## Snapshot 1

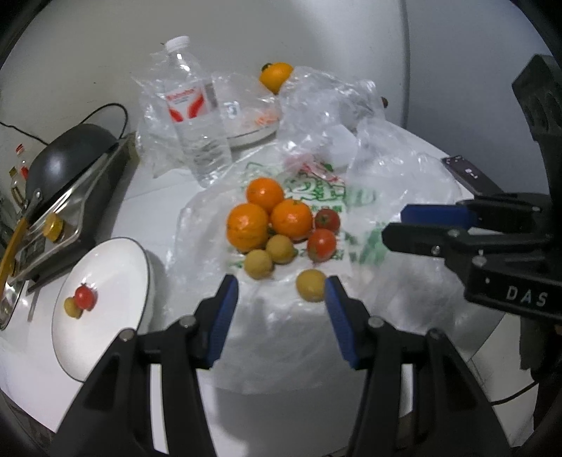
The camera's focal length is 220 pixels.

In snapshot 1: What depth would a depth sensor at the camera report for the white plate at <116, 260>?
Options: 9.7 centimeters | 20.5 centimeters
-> 20.5 centimeters
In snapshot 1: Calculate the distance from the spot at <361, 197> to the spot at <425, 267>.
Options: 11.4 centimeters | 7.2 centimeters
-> 11.4 centimeters
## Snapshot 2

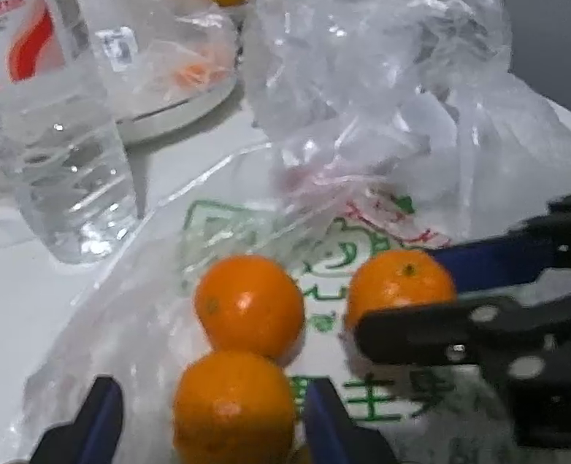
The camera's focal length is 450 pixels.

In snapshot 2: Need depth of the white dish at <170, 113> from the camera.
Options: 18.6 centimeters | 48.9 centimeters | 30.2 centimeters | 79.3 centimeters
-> 30.2 centimeters
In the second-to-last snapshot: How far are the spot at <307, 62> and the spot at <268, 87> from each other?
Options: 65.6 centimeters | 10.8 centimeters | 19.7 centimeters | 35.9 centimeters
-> 19.7 centimeters
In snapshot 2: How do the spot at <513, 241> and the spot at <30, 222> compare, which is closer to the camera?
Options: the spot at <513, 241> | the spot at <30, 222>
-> the spot at <513, 241>
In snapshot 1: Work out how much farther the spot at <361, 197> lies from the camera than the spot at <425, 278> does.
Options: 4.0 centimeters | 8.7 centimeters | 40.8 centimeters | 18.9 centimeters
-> 8.7 centimeters
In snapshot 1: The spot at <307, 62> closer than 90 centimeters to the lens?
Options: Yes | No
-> Yes
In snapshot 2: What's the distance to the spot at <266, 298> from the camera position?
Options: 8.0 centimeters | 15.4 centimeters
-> 15.4 centimeters
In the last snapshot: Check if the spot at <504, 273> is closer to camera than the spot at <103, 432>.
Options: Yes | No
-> No
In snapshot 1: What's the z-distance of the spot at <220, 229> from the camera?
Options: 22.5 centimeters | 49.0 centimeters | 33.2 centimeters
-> 22.5 centimeters
